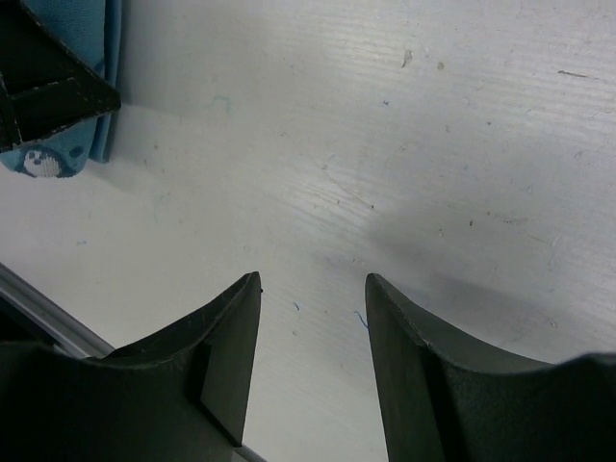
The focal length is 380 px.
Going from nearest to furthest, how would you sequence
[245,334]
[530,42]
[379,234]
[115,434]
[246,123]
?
[115,434] → [245,334] → [530,42] → [379,234] → [246,123]

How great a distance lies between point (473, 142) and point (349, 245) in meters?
0.08

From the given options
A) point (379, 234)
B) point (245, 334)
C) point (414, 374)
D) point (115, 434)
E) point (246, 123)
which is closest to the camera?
point (115, 434)

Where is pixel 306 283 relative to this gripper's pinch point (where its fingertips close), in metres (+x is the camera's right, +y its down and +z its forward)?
(-0.004, 0.008, 0.066)

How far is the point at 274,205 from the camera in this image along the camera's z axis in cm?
21.4

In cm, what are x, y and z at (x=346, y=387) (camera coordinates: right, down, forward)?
(1.8, 8.7, 21.7)

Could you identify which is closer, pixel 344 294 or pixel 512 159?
pixel 512 159

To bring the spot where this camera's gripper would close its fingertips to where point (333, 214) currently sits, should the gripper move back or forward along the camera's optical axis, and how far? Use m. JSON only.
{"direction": "forward", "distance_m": 0.048}

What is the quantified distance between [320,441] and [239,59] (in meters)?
0.23

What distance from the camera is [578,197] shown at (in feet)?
0.47

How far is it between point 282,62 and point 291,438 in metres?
0.23

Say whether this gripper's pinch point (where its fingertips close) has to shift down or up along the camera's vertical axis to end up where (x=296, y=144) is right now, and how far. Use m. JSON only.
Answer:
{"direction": "up", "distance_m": 0.066}

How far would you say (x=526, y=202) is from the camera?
15.4 centimetres

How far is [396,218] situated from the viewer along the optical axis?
182 millimetres

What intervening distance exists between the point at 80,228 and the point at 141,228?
8.0 centimetres

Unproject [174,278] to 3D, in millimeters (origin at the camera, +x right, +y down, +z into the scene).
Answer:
(-101, 30, 270)

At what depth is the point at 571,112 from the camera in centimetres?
14.0

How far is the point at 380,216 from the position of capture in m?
0.19

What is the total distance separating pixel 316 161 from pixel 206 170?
0.08 meters

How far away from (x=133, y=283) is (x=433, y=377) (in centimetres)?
28.2

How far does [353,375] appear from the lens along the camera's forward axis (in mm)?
213

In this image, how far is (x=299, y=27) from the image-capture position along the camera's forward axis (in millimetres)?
185

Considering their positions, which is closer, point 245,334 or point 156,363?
point 156,363

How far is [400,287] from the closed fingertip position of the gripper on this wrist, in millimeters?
59

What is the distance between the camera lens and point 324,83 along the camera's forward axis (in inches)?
7.27

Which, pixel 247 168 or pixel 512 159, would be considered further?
pixel 247 168

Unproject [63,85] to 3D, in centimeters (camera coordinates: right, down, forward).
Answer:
(-13.7, -8.2, 20.2)
